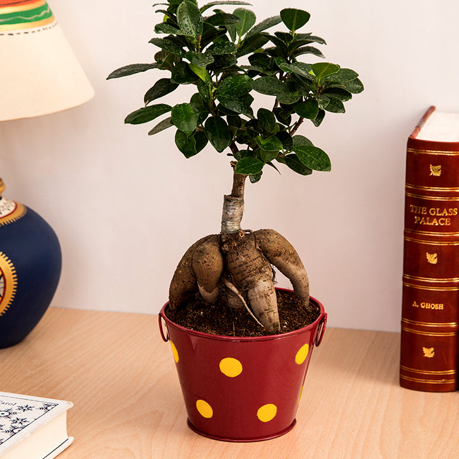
Estimate the true distance between the metal bucket rim seen at [247, 338] and the red metal planter seen at [243, 378]. A rough figure will do.

3 centimeters

Checking: how far is the metal bucket rim from my camera right now? A rough figure will do.

78 centimeters

Out of the planter handle ring seen at [321, 330] and the spot at pixel [73, 128], which is closer in?

the planter handle ring seen at [321, 330]

how far away is the exposed root seen at [284, 260] from the camera in this shot
A rough figure will do.

83 centimeters

